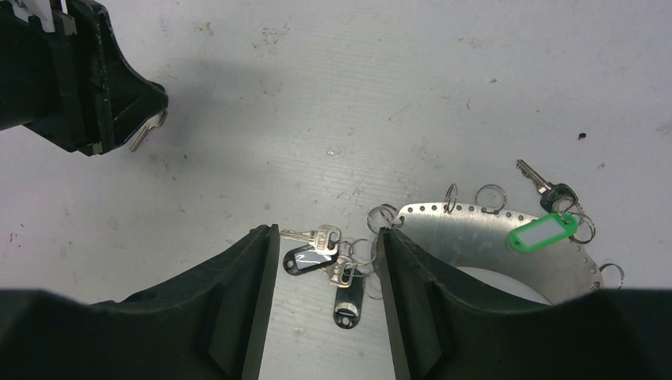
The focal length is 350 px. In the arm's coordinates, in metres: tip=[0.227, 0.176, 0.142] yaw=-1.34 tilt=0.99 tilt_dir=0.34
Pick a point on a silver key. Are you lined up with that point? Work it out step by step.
Silver key: at (315, 237)
Going straight down, the gripper lands at: (357, 229)
Offset right in the image ≈ -0.035 m
Offset up in the image ≈ -0.006 m
Image right, in the arm's axes = (cos(yaw), sin(yaw)) = (cos(-1.34), sin(-1.34)) = (0.229, -0.973)
Image up, in the arm's axes = (-sin(yaw), cos(yaw)) = (0.973, 0.229)
Move = offset right × image right + offset up × image up = -0.035 × (0.229, -0.973) + (-0.006) × (0.973, 0.229) = (-0.014, 0.033) m
Target = tip + move = (0.227, 0.176) + (-0.014, 0.033) = (0.213, 0.209) m
Distance to move = √((-0.014)² + 0.033²) = 0.036 m
Lined up (within 0.02 m)? 0.036 ≥ 0.02, so no
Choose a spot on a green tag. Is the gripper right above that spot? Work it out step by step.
Green tag: at (547, 229)
Going straight down, the gripper lands at: (357, 229)
Offset right in the image ≈ 0.144 m
Offset up in the image ≈ 0.000 m
Image right, in the arm's axes = (cos(yaw), sin(yaw)) = (cos(-1.34), sin(-1.34)) = (0.229, -0.973)
Image up, in the arm's axes = (-sin(yaw), cos(yaw)) = (0.973, 0.229)
Move = offset right × image right + offset up × image up = 0.144 × (0.229, -0.973) + 0.000 × (0.973, 0.229) = (0.033, -0.140) m
Target = tip + move = (0.227, 0.176) + (0.033, -0.140) = (0.260, 0.036) m
Distance to move = √(0.033² + (-0.140)²) = 0.144 m
Lined up (within 0.02 m)? 0.144 ≥ 0.02, so no
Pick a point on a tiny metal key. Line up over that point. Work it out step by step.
Tiny metal key: at (559, 191)
Going straight down, the gripper lands at: (357, 229)
Offset right in the image ≈ 0.158 m
Offset up in the image ≈ 0.029 m
Image right, in the arm's axes = (cos(yaw), sin(yaw)) = (cos(-1.34), sin(-1.34)) = (0.229, -0.973)
Image up, in the arm's axes = (-sin(yaw), cos(yaw)) = (0.973, 0.229)
Move = offset right × image right + offset up × image up = 0.158 × (0.229, -0.973) + 0.029 × (0.973, 0.229) = (0.064, -0.147) m
Target = tip + move = (0.227, 0.176) + (0.064, -0.147) = (0.291, 0.029) m
Distance to move = √(0.064² + (-0.147)²) = 0.160 m
Lined up already (within 0.02 m)? 0.160 ≥ 0.02, so no
